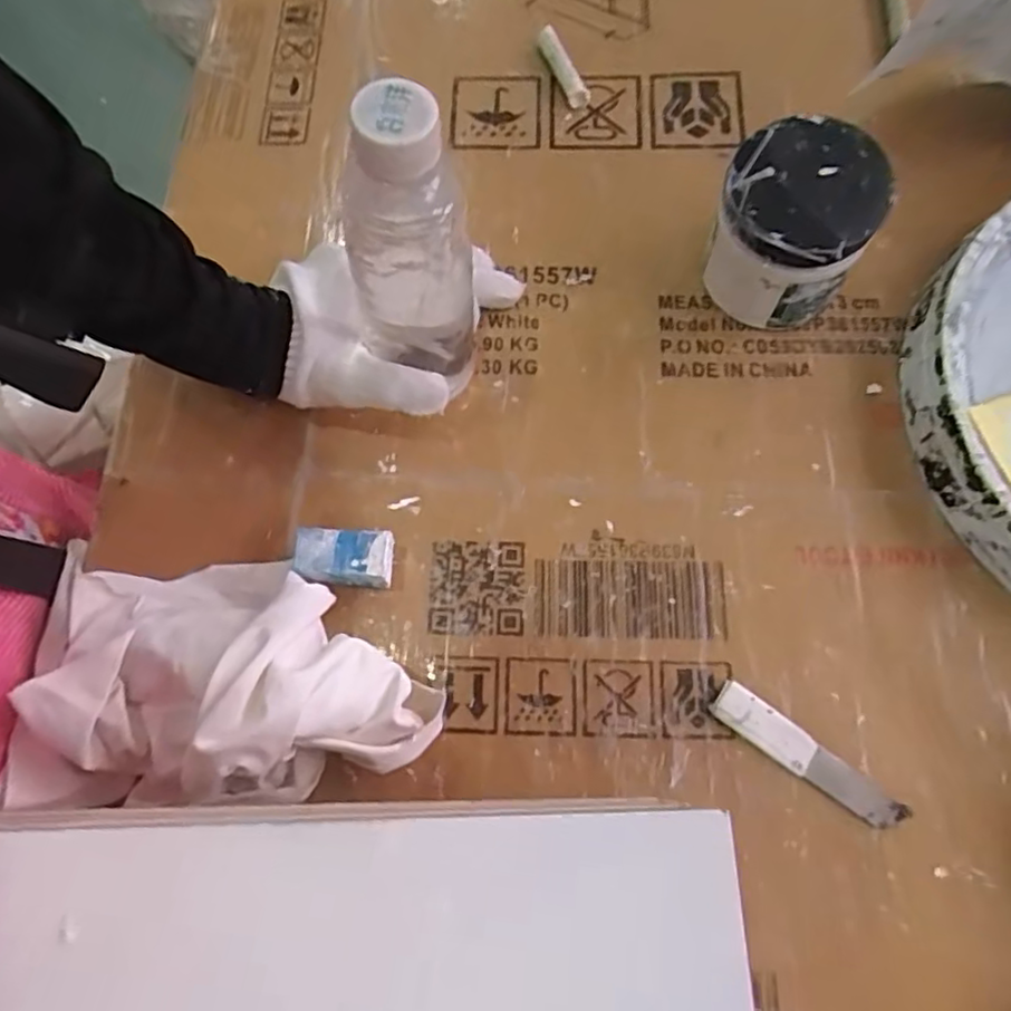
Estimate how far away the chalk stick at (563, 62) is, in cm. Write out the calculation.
Edges: (541, 29), (583, 108)
True size ≈ 6.1 cm
Apparent size = √((583 − 541)² + (108 − 29)²) = 89 px
Focal length ≈ 720 px
Depth = focal length × true size ÷ apparent size = 720 × 6.1 ÷ 89 = 49.3 cm
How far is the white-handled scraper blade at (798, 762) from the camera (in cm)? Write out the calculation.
Edges: (718, 694), (898, 824)
True size ≈ 10.8 cm
Apparent size = √((898 − 718)² + (824 − 694)²) = 222 px
Depth = focal length × true size ÷ apparent size = 720 × 10.8 ÷ 222 = 35.0 cm
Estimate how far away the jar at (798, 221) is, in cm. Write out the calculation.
Edges: (798, 114), (798, 326)
True size ≈ 11.7 cm
Apparent size = 326 − 114 = 212 px
Depth = focal length × true size ÷ apparent size = 720 × 11.7 ÷ 212 = 39.7 cm
